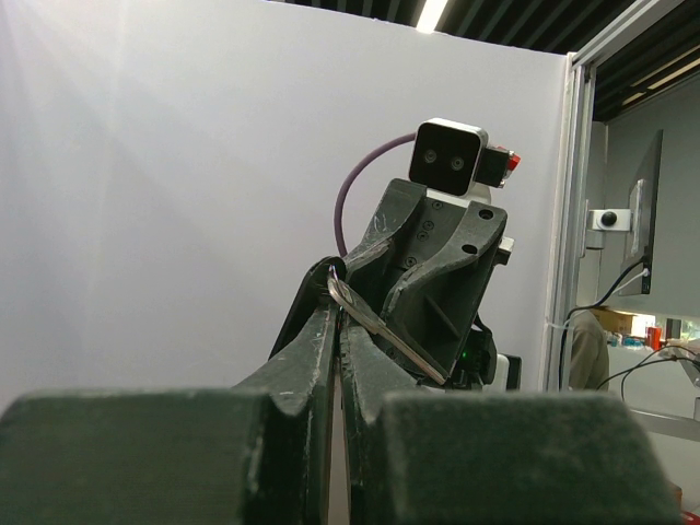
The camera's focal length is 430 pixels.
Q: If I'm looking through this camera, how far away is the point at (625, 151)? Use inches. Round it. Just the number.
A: 154
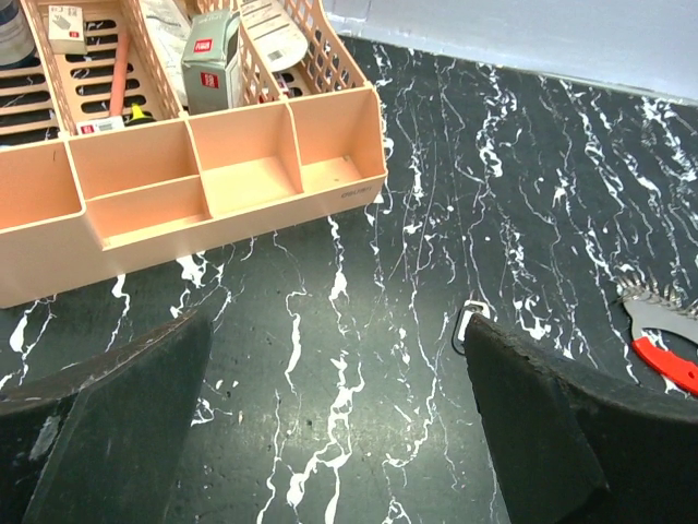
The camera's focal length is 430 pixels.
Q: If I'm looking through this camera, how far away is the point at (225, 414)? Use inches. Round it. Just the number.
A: 12
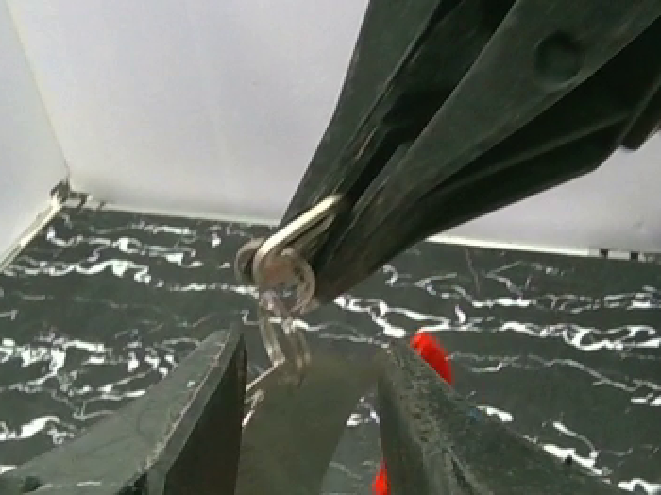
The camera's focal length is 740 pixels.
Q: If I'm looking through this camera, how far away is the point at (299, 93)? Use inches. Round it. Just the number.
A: 31
